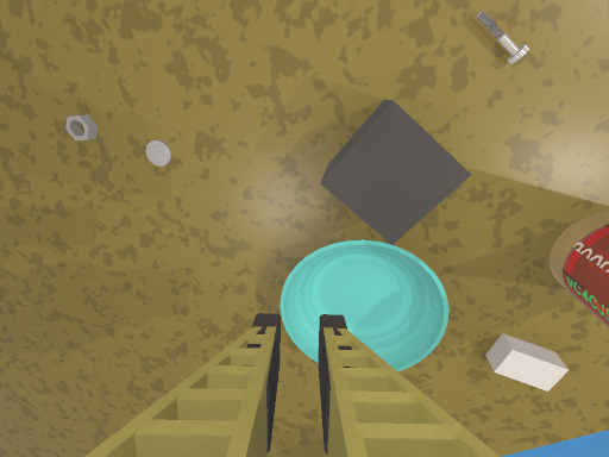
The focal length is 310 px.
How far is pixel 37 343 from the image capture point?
1.061ft

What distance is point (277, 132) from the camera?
201 millimetres

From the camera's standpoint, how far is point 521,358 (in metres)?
0.22

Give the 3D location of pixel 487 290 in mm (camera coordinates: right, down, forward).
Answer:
(131, 45, 222)

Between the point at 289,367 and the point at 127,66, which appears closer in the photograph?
the point at 127,66

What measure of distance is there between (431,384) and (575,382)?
106 millimetres

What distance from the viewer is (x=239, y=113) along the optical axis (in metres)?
0.20

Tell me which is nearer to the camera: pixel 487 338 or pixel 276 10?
pixel 276 10

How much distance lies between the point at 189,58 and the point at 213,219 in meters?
0.11

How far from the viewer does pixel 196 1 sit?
17.9cm

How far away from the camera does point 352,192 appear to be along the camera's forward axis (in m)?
0.16

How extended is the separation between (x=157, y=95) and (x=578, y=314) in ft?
1.07

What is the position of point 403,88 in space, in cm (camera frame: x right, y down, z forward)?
(5.8, -8.1, 18.0)

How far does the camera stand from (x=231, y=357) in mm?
77

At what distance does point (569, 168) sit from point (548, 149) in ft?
0.06

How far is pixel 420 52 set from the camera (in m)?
0.17

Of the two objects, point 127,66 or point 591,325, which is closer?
point 127,66

